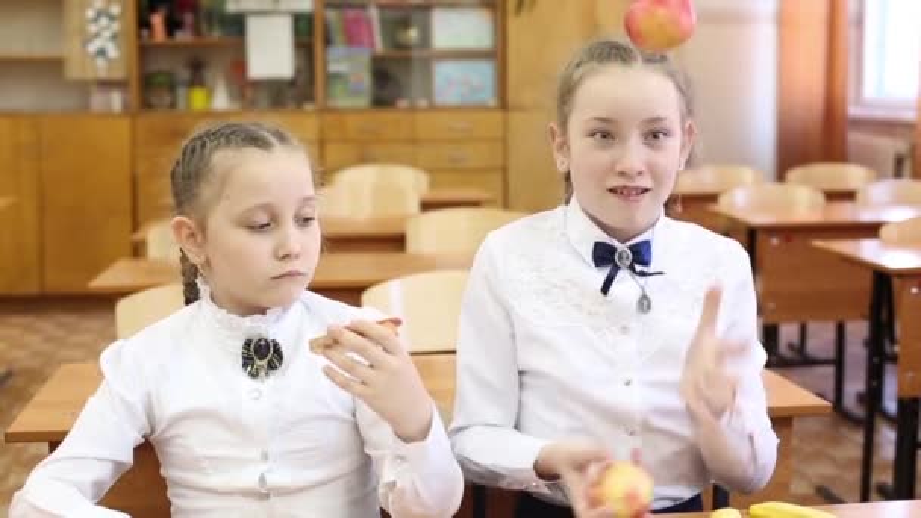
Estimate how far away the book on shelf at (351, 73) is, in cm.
718.8
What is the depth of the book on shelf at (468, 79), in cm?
727.7
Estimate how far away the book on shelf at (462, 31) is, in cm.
728.9
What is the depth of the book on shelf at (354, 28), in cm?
719.5
